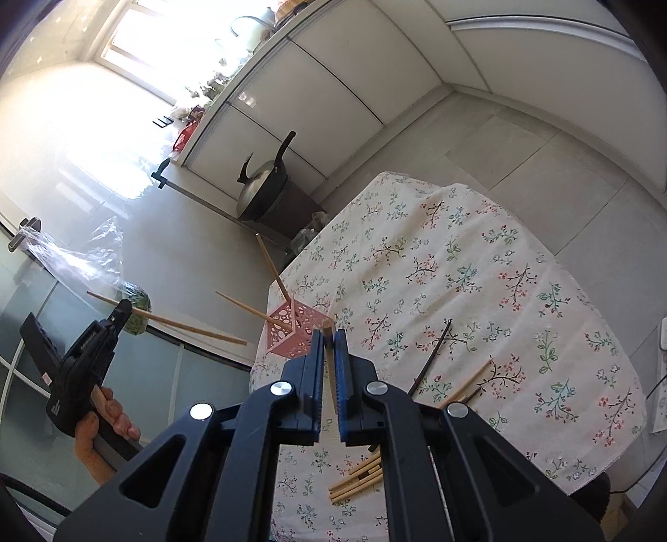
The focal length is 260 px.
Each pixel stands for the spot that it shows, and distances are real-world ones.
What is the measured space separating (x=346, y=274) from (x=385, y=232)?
10.9 cm

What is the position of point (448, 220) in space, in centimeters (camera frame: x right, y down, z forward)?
(19.1, -8.9, 37.5)

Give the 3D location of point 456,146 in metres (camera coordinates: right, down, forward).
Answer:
(0.490, -0.499, 0.812)

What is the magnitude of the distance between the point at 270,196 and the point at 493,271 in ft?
2.95

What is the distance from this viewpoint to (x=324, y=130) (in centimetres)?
108.7

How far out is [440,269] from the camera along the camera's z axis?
13.62 inches

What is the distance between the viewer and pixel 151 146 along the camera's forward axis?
970 millimetres

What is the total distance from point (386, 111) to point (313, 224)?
0.67m

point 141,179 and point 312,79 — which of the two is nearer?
point 141,179

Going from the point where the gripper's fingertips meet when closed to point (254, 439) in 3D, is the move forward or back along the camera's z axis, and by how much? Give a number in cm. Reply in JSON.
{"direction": "back", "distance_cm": 7.4}

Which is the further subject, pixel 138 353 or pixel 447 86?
pixel 447 86

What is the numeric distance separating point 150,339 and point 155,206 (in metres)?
0.61

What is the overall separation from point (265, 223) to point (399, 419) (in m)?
1.09

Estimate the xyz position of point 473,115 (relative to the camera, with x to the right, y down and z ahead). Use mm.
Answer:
(606, -675, 799)

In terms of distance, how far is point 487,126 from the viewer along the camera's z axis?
718 millimetres

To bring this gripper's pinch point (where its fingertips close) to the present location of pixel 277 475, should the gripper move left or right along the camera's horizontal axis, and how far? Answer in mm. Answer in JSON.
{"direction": "left", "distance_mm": 98}

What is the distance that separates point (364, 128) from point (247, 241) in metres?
0.79

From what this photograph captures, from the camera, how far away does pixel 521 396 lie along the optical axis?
0.19 metres

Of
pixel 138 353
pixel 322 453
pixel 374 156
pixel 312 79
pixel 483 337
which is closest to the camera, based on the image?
pixel 483 337

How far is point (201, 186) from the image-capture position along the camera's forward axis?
1.13m

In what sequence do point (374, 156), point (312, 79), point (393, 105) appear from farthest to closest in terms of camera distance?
point (374, 156) → point (393, 105) → point (312, 79)

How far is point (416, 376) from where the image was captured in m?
0.30

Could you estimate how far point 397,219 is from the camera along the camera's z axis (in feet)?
1.47

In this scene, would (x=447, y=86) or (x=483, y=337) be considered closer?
(x=483, y=337)

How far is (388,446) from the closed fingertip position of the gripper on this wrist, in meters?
0.07

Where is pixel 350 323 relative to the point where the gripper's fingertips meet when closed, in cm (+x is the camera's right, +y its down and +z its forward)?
(3.6, 4.5, 30.7)

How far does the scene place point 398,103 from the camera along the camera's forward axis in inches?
39.81
